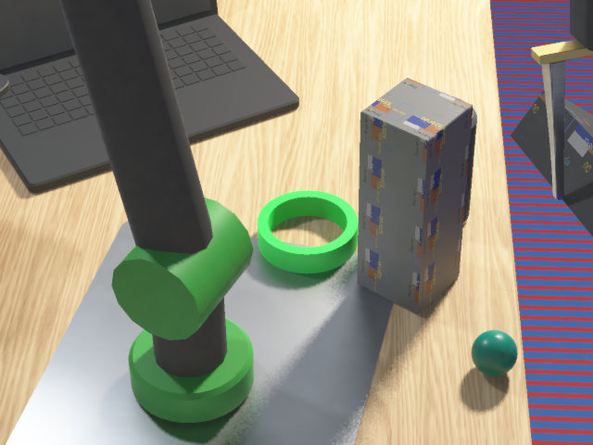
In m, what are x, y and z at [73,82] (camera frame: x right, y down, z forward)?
(-0.247, -0.155, 1.545)

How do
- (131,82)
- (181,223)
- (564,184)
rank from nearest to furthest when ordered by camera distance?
(564,184), (131,82), (181,223)

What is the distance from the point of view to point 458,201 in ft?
4.058

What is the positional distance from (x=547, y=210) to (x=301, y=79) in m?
1.411

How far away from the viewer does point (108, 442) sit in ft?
3.781

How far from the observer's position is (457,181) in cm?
121.8

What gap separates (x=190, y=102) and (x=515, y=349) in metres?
0.502

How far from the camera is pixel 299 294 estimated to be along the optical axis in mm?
1290

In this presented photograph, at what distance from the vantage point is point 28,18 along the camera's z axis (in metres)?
1.540

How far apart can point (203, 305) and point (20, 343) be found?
0.243 m

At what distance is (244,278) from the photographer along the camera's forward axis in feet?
4.290

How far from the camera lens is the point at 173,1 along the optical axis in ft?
5.309

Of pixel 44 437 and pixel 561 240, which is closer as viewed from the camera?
pixel 44 437

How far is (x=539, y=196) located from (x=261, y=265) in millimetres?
1684

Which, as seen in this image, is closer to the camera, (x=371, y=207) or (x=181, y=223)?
(x=181, y=223)

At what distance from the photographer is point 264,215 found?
52.81 inches

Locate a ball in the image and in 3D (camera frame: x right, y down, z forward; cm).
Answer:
(494, 352), at (16.7, 11.0, 118.1)

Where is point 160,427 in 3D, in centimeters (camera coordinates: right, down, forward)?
(-11.3, 17.1, 116.4)
